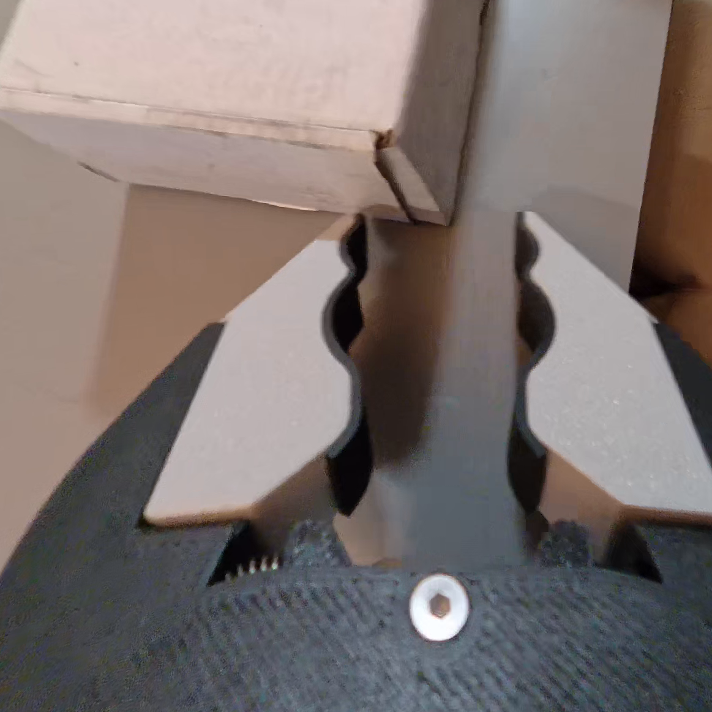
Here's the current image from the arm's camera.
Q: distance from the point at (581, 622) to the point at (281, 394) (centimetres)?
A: 5.2 centimeters
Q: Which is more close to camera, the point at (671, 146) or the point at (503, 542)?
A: the point at (503, 542)
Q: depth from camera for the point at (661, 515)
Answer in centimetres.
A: 6.1 centimeters
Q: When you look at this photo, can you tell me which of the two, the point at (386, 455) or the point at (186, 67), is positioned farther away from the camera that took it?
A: the point at (386, 455)
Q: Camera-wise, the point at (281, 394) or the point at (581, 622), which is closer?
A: the point at (581, 622)
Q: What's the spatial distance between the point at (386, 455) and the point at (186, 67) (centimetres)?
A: 11.4 centimeters
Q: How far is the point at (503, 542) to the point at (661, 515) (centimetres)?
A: 8.5 centimeters
